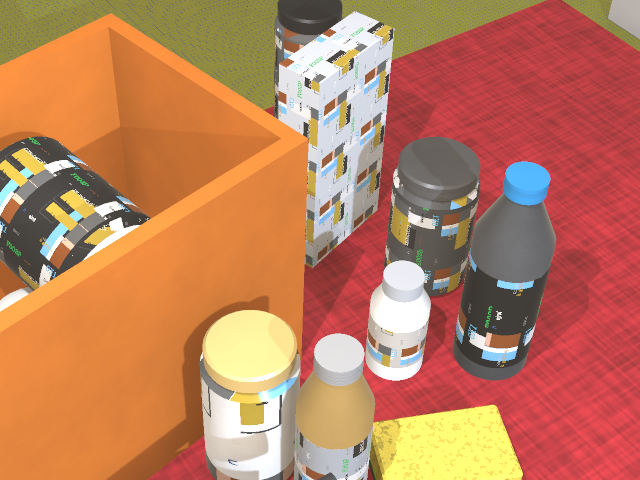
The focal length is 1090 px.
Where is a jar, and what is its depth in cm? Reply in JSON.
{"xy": [250, 396], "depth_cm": 68.4}
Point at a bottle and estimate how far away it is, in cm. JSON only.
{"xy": [506, 277], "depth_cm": 76.3}
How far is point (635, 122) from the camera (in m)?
1.080
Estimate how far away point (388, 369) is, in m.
0.830
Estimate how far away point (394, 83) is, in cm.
111.4
